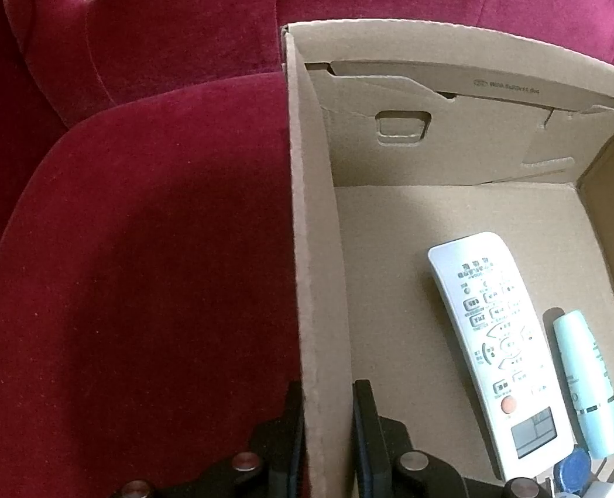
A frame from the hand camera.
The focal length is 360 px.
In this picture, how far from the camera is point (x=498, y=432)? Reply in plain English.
From where the picture was taken, point (x=498, y=432) is about 5.5 in away.

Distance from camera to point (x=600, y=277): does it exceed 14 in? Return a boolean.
False

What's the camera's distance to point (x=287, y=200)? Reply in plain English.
Seen from the camera, point (x=287, y=200) lies at a depth of 9.2 in.

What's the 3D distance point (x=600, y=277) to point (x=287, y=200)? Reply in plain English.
The vector from point (x=600, y=277) to point (x=287, y=200) has a length of 8.8 in.

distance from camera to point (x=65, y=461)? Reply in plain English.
The distance from the camera to point (x=65, y=461) is 6.2 in.

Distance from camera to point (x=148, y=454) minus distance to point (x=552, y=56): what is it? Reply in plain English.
Along the optical axis, point (x=148, y=454) is offset behind point (x=552, y=56) by 1.2 in.

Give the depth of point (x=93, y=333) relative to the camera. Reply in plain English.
Measured from the camera, point (x=93, y=333) is 7.8 in away.

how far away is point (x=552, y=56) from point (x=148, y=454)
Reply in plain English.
The direct distance between point (x=148, y=454) and point (x=552, y=56) works out to 11.6 in.

